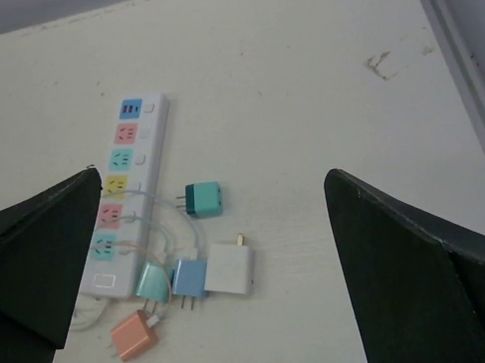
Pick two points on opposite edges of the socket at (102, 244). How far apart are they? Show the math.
Real size ≈ 3.4 cm
Edges: (101, 260), (104, 233)
Apparent size = √((104 − 101)² + (260 − 233)²) = 27 px
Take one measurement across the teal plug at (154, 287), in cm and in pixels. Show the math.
Real size ≈ 4.2 cm
Edges: (137, 282), (169, 292)
Apparent size = √((169 − 137)² + (292 − 282)²) = 34 px
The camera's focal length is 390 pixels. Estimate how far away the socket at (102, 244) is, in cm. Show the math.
Distance = focal length × real size ÷ apparent size = 390 × 3.4 ÷ 27 = 49.1 cm
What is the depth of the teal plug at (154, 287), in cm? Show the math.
Distance = focal length × real size ÷ apparent size = 390 × 4.2 ÷ 34 = 48.2 cm
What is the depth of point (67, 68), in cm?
72.2
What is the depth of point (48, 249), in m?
0.104
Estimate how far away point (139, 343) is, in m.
0.459
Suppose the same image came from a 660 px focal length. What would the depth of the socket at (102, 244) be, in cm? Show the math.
Distance = focal length × real size ÷ apparent size = 660 × 3.4 ÷ 27 = 83.1 cm
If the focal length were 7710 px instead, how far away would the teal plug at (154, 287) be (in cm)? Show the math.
Distance = focal length × real size ÷ apparent size = 7710 × 4.2 ÷ 34 = 952.4 cm
